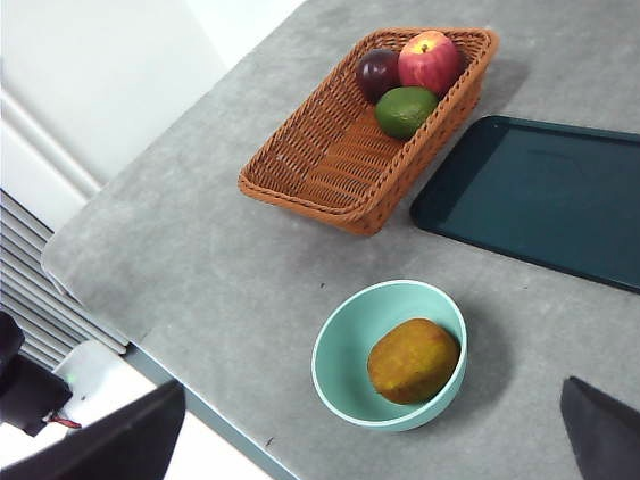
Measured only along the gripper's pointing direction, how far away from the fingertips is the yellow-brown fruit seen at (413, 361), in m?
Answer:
0.219m
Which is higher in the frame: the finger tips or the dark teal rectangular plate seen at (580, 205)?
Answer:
The dark teal rectangular plate seen at (580, 205)
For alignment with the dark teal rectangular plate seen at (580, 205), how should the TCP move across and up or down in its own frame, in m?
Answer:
Right 0.183m, down 0.038m
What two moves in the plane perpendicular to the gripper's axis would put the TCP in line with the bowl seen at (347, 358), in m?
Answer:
Left 0.021m, down 0.144m
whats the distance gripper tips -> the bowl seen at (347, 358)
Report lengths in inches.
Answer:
11.7in
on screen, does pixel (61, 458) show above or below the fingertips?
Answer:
Below
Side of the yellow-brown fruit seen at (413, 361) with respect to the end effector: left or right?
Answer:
Right
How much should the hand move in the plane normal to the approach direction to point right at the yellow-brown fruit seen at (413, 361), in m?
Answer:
Right 0.029m, down 0.123m
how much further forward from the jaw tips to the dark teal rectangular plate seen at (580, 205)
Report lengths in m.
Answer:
0.340m
